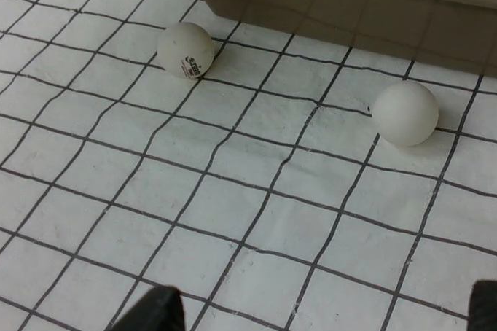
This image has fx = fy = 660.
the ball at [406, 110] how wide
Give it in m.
0.037m

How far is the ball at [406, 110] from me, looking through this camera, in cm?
39.1cm

